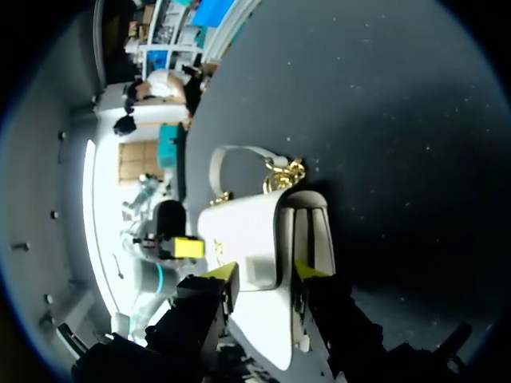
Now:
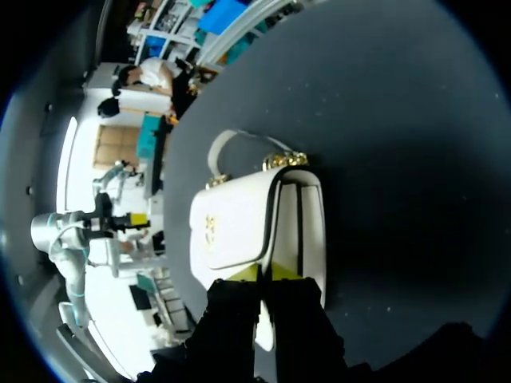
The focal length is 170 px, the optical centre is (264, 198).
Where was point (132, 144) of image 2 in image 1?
[154, 156]
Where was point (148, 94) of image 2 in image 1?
[163, 106]
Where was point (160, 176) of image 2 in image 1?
[185, 183]
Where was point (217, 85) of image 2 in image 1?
[224, 68]
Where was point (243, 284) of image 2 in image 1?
on the gripper
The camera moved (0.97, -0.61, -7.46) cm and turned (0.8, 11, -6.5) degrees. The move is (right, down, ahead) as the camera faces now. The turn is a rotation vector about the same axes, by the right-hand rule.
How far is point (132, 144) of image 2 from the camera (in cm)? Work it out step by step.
Same point in image 1: (154, 156)
Lens distortion: too large to triangulate
Depth ≈ 226.0 cm
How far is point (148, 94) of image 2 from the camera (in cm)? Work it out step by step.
Same point in image 1: (163, 106)
Lens distortion: too large to triangulate
Depth ≈ 222.2 cm
